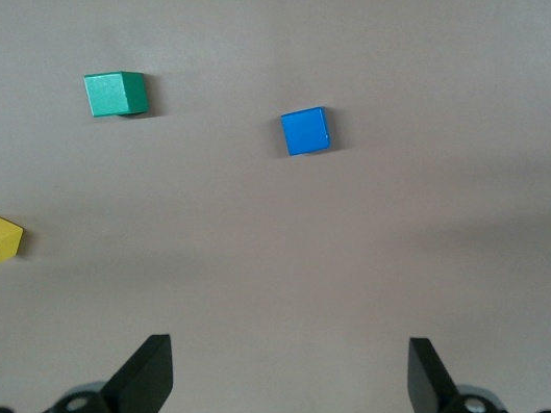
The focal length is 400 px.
> If you trim the photo inward from its left edge, which gets cut off first, the blue block near (305,126) or the green cube near (116,94)?
A: the green cube
B: the blue block
A
> Which direction, right or left, in the image should the green cube near (116,94) be carried to place it onto the blue block near (305,126)?
A: left
B: right
B
